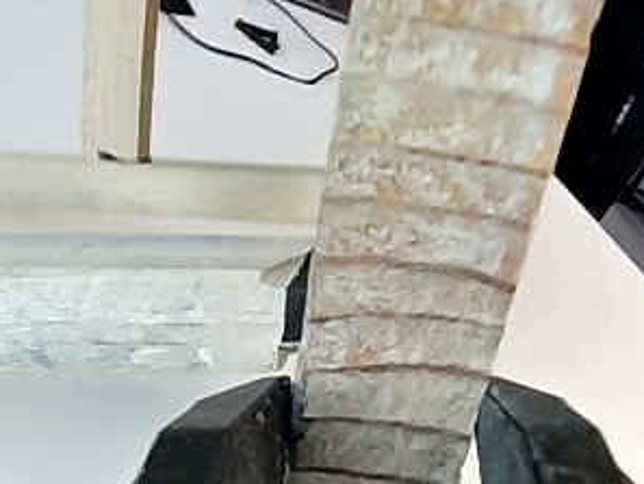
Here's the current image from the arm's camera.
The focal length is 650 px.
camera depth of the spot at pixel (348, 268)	0.089 m.
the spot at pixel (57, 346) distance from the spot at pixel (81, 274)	0.016 m.
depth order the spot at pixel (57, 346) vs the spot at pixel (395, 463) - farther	The spot at pixel (57, 346).
